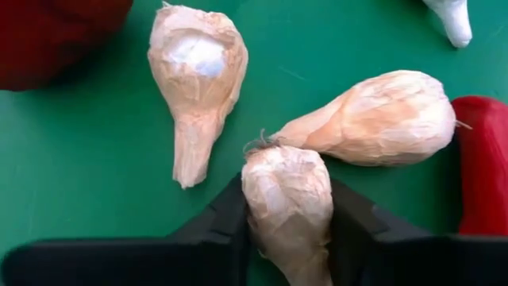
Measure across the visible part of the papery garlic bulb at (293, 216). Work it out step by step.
Physical span ≈ 2.5 cm
Opposite edges: (249, 216), (331, 216)
Span in the image = 331 − 249 = 82 px
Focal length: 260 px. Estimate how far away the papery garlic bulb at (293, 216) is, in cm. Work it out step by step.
Distance = focal length × physical span / span in the image = 260 × 2.5 / 82 = 7.9 cm
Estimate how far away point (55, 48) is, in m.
0.100
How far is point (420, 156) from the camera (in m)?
0.094
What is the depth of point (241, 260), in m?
0.081
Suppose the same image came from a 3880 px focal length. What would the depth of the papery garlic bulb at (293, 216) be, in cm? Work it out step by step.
Distance = focal length × physical span / span in the image = 3880 × 2.5 / 82 = 118.3 cm
